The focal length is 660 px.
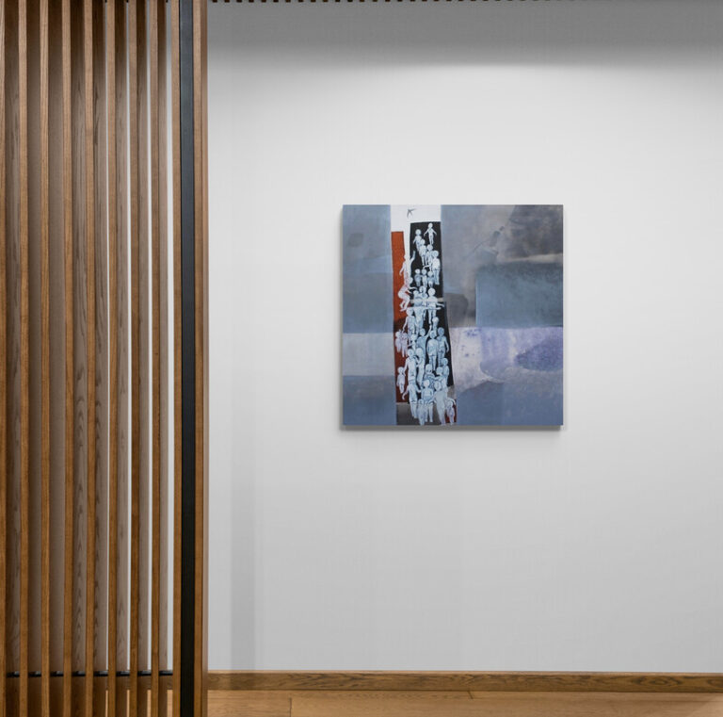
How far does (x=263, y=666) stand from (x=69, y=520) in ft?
3.85

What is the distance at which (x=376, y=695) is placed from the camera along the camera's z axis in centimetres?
248

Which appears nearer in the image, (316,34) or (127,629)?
(127,629)

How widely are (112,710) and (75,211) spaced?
1.30m

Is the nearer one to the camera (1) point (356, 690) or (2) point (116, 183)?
(2) point (116, 183)

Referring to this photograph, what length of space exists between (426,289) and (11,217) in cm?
140

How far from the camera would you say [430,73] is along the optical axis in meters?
2.51

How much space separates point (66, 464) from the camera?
171cm

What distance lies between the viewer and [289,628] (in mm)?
2516

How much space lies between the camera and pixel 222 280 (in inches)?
99.1

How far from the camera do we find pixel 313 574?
252 centimetres

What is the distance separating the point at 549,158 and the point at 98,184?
1.65 metres

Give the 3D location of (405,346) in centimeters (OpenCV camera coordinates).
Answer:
(17, -5, 249)

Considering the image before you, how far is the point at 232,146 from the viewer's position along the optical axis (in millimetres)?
2520

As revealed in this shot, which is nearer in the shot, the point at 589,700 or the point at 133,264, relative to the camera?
the point at 133,264

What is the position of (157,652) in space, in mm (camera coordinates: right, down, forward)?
(-531, 765, 1708)

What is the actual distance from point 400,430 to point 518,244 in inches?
33.0

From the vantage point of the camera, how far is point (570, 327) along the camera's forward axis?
253 cm

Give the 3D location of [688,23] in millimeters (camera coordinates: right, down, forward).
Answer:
(1254, -1284, 2514)

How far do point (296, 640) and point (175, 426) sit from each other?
4.01 ft

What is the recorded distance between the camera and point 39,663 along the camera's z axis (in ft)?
5.79
